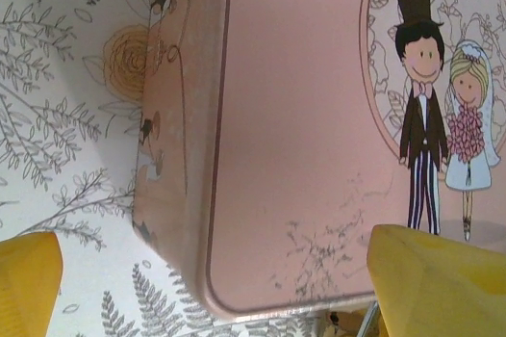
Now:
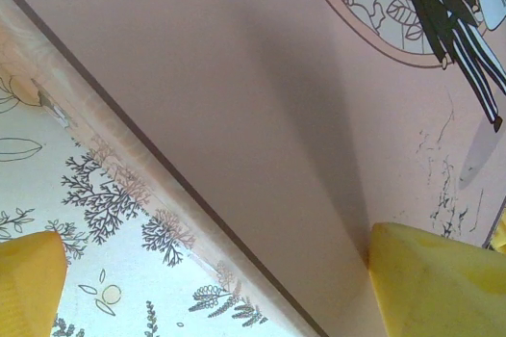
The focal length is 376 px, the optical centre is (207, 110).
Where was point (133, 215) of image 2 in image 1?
hidden
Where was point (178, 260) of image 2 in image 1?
hidden
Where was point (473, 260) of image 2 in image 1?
on the gripper
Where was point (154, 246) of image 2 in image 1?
hidden
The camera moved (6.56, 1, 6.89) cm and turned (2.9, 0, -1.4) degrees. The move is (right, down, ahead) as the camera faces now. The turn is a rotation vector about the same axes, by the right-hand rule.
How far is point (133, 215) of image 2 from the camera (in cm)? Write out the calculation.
In image 1: hidden, so can't triangulate
Estimated depth: about 15.2 cm
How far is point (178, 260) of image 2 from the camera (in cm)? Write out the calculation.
In image 1: hidden, so can't triangulate
Estimated depth: about 15.9 cm
